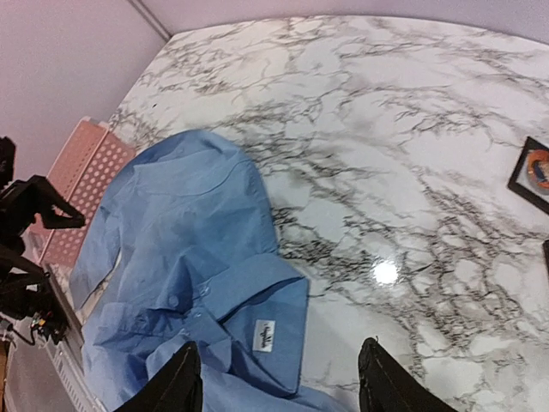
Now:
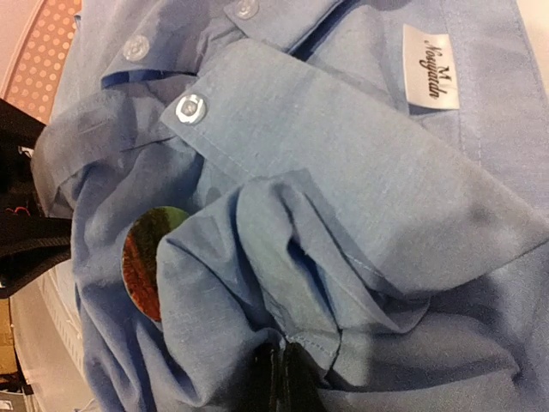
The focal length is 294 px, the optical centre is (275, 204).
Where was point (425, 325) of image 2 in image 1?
out of view
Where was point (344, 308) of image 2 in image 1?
out of view
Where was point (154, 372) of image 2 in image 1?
out of view
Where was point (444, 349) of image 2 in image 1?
out of view
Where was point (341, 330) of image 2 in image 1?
out of view
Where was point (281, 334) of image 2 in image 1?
out of view
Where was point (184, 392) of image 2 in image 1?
out of view
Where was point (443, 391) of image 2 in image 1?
out of view
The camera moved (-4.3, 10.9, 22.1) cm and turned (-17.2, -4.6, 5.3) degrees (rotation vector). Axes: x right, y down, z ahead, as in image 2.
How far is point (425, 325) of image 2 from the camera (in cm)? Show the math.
In image 1: out of view, so can't triangulate
Depth by eye ≈ 7.5 cm
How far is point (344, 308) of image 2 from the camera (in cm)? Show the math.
In image 1: out of view, so can't triangulate
Depth by eye ≈ 7.5 cm
